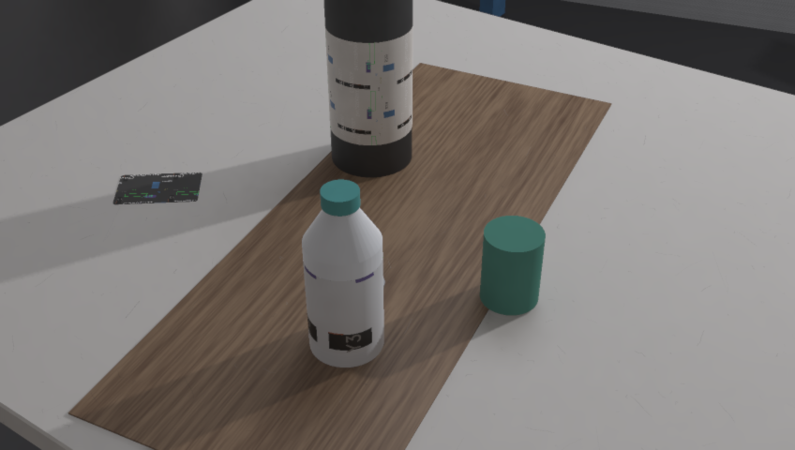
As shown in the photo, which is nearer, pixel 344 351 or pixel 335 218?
pixel 335 218

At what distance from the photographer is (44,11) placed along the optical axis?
3442 mm

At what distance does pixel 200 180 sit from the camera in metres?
1.00

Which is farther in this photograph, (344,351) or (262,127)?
(262,127)

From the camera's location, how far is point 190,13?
342.6 centimetres

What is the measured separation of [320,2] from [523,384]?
79.6 cm

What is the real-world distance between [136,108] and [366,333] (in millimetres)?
518

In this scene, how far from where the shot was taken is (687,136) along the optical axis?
3.521 ft

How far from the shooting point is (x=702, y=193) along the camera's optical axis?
0.98 m

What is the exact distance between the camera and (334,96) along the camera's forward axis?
966 millimetres

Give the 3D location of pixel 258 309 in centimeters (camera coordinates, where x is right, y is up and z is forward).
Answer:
(-12.3, -7.5, 83.3)

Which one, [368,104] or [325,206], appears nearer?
[325,206]

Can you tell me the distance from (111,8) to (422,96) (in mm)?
2631

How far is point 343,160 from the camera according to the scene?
3.290 ft

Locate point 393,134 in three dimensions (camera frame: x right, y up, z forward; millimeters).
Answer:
(-4, 94, 979)

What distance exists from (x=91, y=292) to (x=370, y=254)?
11.53 inches

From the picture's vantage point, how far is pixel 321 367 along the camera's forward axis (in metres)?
0.78
